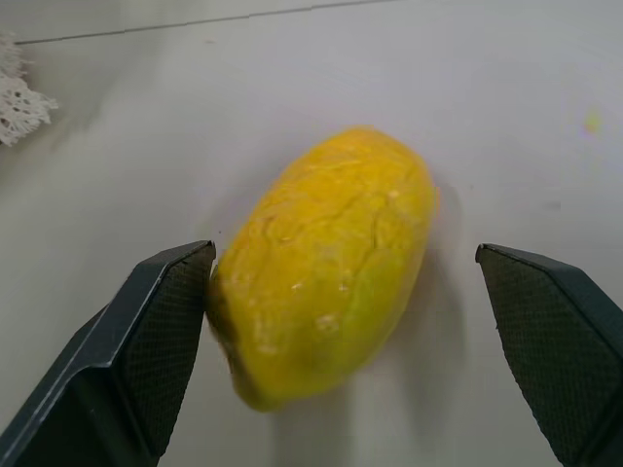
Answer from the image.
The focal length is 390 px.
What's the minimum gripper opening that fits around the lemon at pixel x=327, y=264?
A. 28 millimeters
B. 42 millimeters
B.
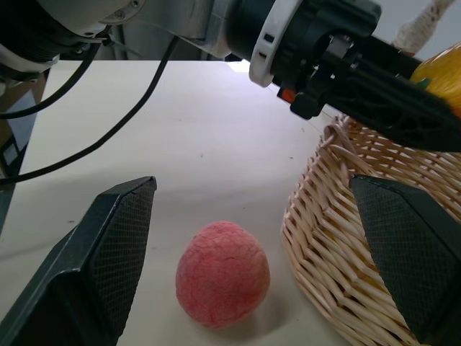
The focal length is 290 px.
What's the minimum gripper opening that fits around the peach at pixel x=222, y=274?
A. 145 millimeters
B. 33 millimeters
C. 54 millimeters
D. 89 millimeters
C.
